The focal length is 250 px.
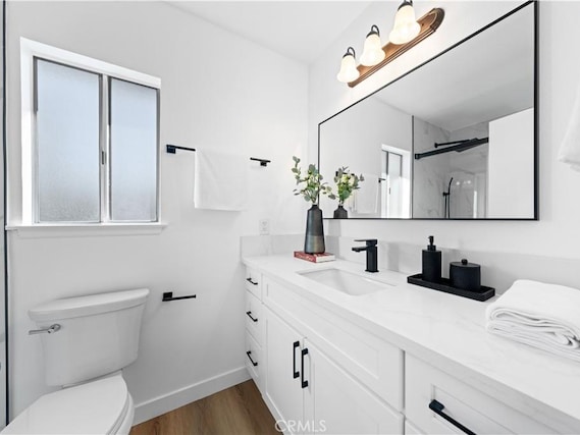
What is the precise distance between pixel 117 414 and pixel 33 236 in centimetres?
88

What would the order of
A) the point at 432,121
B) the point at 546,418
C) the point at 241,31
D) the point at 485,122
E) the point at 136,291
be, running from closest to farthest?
the point at 546,418
the point at 485,122
the point at 432,121
the point at 136,291
the point at 241,31

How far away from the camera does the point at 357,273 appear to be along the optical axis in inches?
51.6

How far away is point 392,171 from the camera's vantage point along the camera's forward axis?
1.34 m

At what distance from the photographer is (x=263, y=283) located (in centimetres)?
145

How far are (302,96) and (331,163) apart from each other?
2.19ft

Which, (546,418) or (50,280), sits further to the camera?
(50,280)

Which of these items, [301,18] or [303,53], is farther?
[303,53]

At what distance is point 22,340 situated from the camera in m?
1.20

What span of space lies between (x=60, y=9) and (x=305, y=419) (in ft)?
7.41

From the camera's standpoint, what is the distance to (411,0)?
3.79ft

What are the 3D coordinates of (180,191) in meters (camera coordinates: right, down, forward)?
(-0.67, -0.16, 1.55)

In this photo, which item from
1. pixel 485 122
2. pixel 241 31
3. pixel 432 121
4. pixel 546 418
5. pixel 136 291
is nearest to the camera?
pixel 546 418

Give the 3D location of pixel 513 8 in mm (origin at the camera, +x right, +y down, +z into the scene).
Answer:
(819, -764, 860)

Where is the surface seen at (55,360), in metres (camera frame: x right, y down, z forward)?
(-1.04, 0.64, 1.15)

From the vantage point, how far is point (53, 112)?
1351 millimetres

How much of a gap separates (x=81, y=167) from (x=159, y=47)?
0.83 m

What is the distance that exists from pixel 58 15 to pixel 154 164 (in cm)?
79

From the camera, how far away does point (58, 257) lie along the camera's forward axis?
4.12 ft

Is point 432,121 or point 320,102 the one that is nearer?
point 432,121

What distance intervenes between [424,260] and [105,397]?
57.2 inches

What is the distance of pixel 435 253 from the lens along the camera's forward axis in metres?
1.02

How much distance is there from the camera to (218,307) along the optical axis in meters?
1.68
